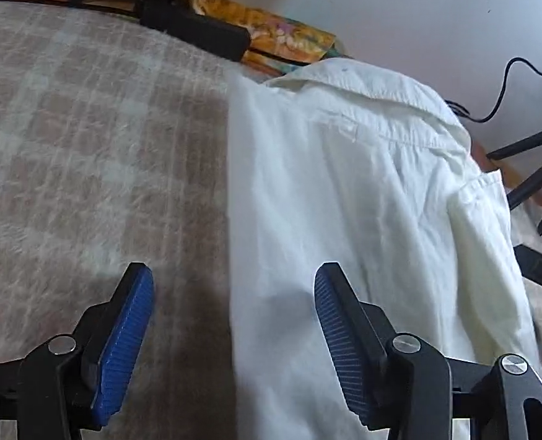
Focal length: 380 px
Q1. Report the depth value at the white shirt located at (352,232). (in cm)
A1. 15.5 cm.

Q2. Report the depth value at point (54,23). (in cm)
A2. 16.3 cm.

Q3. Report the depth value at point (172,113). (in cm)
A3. 17.6 cm.

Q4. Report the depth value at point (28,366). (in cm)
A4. 6.6 cm.

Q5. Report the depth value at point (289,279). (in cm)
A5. 13.4 cm.

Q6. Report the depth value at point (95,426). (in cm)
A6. 6.5 cm.

